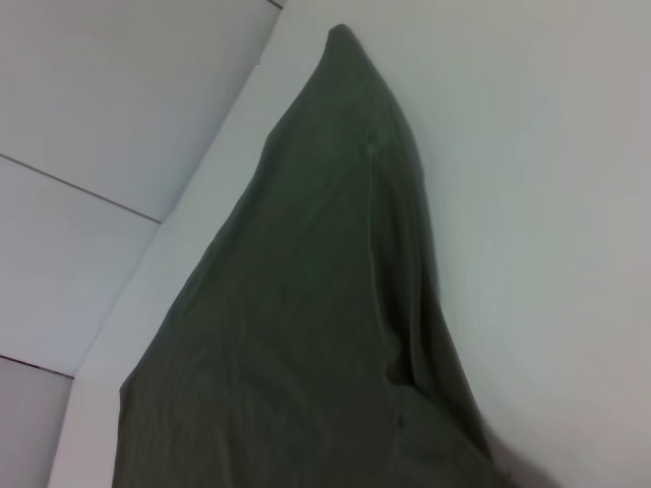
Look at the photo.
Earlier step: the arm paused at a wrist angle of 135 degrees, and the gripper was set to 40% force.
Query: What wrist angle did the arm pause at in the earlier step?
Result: 135 degrees
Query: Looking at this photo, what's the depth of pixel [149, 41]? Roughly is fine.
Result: Approximately 34 in
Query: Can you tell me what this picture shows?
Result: A dark green piece of cloth, possibly a garment, lies with a few folds on a plain white surface, with pale grey panels separated by dark lines at the upper left.
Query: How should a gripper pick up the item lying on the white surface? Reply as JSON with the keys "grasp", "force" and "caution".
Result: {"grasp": "pinch a raised fold or a loose edge", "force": "gentle but firm enough not to slip", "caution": "lift slowly, as it will droop and change shape"}
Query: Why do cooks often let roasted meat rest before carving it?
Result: Resting helps the meat hold on to its juices, so less runs out when it is cut.
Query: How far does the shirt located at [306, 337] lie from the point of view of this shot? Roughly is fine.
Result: Approximately 16 in
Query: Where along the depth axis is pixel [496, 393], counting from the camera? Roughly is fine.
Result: Approximately 10 in
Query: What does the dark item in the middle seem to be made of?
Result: Soft woven or knitted fabric
